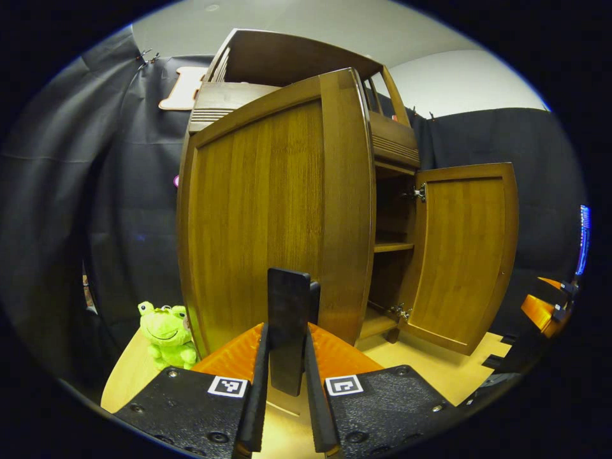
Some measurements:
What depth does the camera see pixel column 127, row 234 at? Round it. approximately 53 centimeters
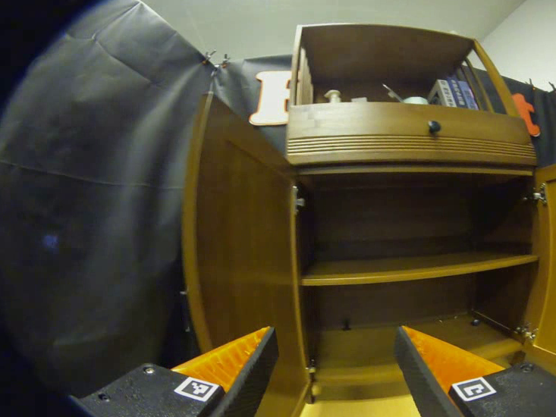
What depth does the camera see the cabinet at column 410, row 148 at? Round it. approximately 39 centimeters
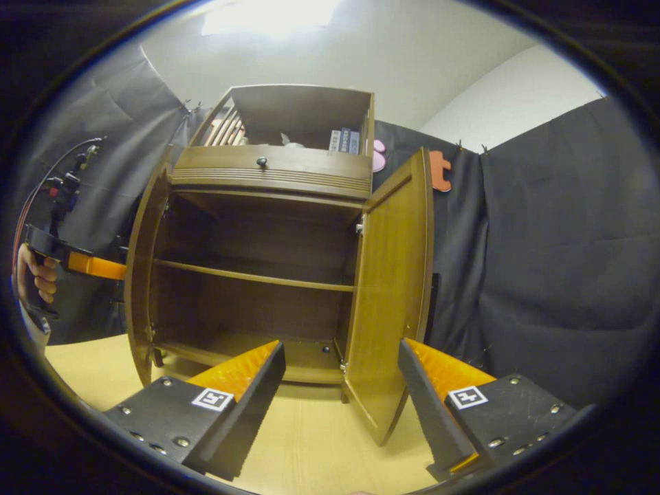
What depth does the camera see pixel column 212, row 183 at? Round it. approximately 50 centimeters
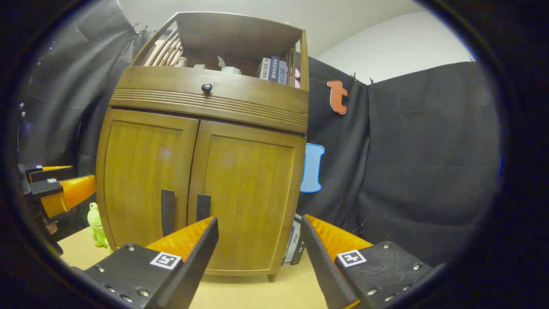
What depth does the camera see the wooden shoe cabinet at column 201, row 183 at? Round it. approximately 34 centimeters
